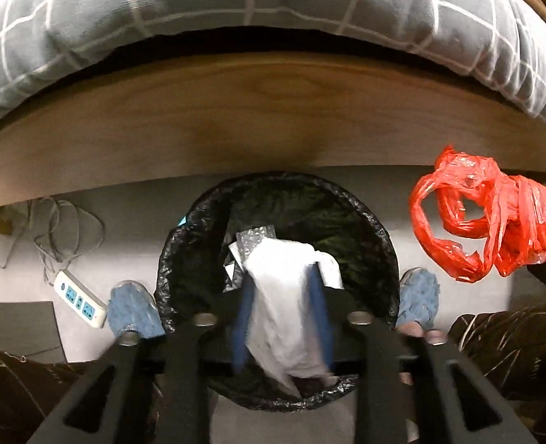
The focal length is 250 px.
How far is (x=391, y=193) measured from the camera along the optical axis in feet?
1.84

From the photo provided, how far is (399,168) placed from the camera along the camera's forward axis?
0.58m

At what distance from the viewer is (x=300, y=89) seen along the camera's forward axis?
6.36 inches

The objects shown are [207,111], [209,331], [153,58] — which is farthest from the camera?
[207,111]

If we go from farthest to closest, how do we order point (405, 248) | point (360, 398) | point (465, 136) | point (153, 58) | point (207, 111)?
point (405, 248) > point (465, 136) > point (207, 111) > point (153, 58) > point (360, 398)

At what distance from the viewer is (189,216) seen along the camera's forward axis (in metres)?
0.27

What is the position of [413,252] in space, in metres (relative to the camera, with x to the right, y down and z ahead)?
(0.334, 0.075, 0.536)

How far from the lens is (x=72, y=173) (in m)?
0.22

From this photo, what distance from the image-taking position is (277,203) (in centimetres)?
33.6

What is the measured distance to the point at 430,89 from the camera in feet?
0.51

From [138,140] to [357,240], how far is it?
0.932 feet

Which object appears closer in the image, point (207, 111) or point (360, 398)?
point (360, 398)

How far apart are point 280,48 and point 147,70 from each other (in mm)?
86

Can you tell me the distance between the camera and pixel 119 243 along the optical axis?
1.657 feet

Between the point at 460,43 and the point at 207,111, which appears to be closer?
the point at 460,43

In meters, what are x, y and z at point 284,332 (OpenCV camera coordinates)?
(0.005, 0.050, 0.106)

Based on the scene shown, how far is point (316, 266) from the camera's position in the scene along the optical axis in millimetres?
111

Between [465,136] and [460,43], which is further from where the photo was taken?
[465,136]

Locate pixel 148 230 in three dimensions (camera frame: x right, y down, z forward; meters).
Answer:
(-0.277, 0.020, 0.518)

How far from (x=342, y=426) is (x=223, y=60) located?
0.71 meters

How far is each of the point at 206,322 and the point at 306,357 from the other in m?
0.05

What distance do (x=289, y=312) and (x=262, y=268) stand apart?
0.94 inches

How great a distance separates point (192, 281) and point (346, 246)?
8.52 inches
